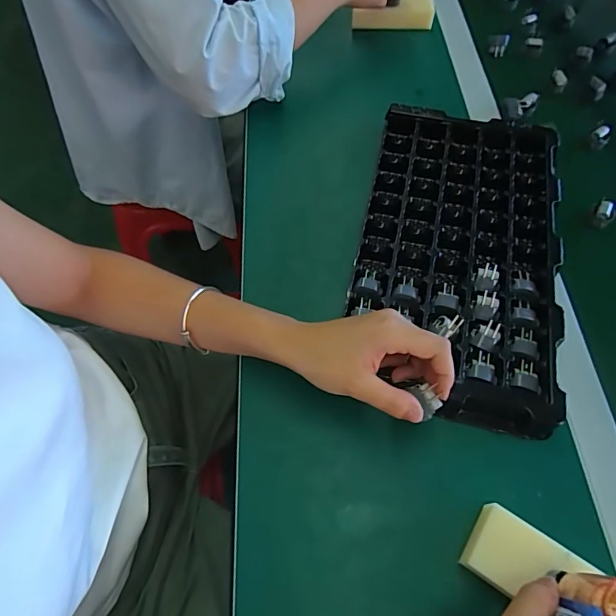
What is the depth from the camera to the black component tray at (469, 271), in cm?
46.7
